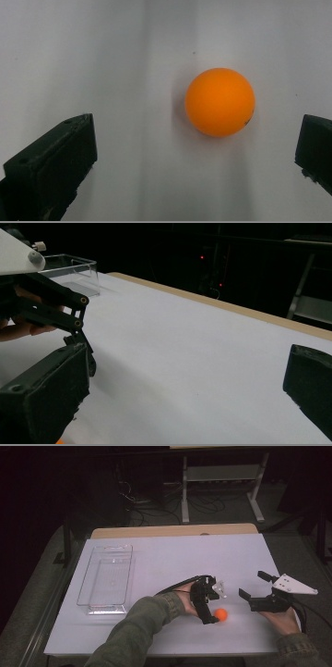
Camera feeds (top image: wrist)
Input: Verify: width of the ball at (219, 102) > 9 centimeters?
Output: no
Input: Estimate depth: the ball at (219, 102). In cm, please.
Output: 10.7
